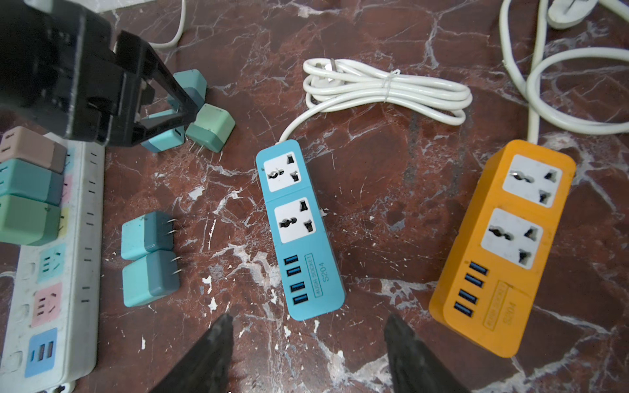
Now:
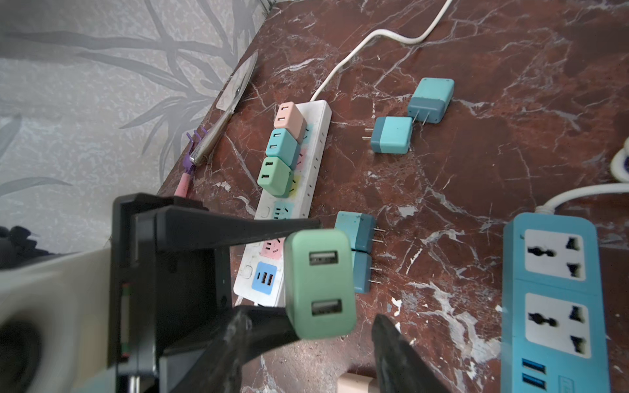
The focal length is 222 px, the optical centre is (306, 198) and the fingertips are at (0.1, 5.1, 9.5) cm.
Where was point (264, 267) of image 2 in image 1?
[39, 340]
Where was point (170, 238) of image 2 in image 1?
out of view
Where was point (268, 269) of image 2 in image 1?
[45, 338]
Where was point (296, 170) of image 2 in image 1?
[62, 203]
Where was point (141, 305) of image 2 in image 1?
out of view
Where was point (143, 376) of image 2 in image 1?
out of view
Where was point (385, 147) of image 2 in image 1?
[158, 143]
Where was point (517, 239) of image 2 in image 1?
[260, 172]
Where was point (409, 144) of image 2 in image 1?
[183, 134]
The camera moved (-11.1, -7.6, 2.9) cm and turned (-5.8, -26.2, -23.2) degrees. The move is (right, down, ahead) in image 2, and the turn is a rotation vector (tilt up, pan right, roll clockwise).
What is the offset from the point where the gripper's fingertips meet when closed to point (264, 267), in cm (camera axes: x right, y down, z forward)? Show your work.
Same point in image 1: (39, 340)
Lens distortion: small
Without the rotation = (39, 340) rotated by (5.8, 26.2, 23.2) degrees = (193, 212)
Parallax in x = 193 - 264 = -71 px
Pixels from centre = 193 - 306 = -113 px
Depth = (focal length * move right - pixels from centre * move ahead) / parallax = (222 * (-11.1) - (-113) * 2.9) / (-71) = (-2464.2 - (-327.7)) / (-71) = -2136.5 / (-71) = 30.1 cm
Right of the camera: about -5.8 cm
Down from the camera: about 8.8 cm
From the fingertips = (right, down, depth) - fingertips = (-5.8, 8.8, 30.1) - (0.1, 5.1, 9.5) = (-5.9, 3.7, 20.6) cm
Would the fingertips close on that exact spot? no
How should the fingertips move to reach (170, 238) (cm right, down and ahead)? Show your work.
Same point in image 1: out of view, so can't triangulate
Estimated depth: about 10.6 cm
Right of the camera = (x - centre x) * depth / focal length = (170 - 306) * 10.6 / 222 = -6.5 cm
Down from the camera = (y - centre y) * depth / focal length = (238 - 198) * 10.6 / 222 = 1.9 cm
From the fingertips = (right, down, depth) - fingertips = (-6.5, 1.9, 10.6) - (0.1, 5.1, 9.5) = (-6.6, -3.2, 1.1) cm
Would the fingertips close on that exact spot? no
